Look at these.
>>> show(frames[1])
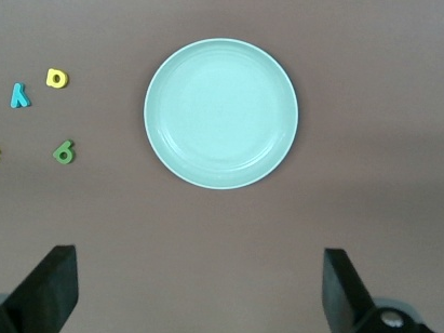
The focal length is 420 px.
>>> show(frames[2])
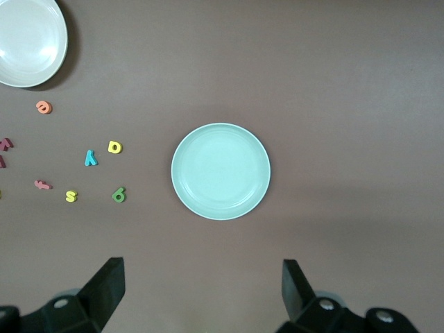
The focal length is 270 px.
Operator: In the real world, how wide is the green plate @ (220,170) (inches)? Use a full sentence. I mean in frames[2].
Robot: To fit around the green plate @ (220,170), the fingers should spread 7.9 inches.
